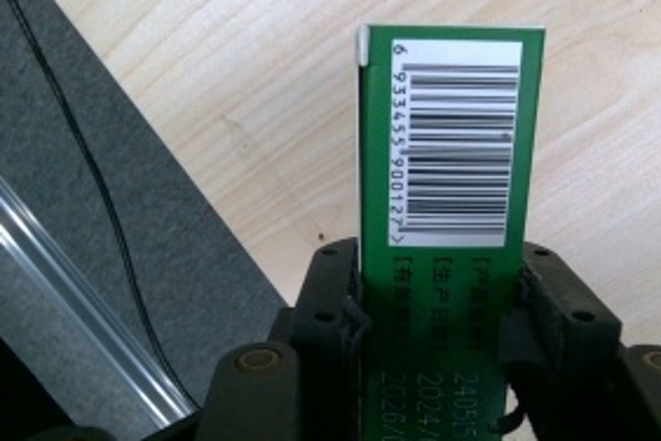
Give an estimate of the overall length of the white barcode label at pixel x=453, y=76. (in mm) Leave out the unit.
33
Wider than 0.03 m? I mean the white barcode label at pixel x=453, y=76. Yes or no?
No
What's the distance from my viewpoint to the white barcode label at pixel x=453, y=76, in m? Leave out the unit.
0.080
